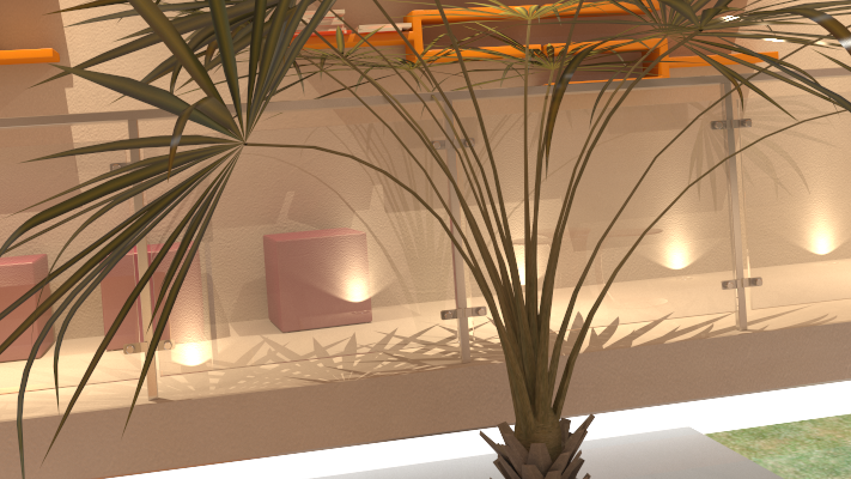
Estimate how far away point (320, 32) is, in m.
4.64
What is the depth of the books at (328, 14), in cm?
466.0
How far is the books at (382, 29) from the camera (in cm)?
472.5
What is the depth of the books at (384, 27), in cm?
472.3
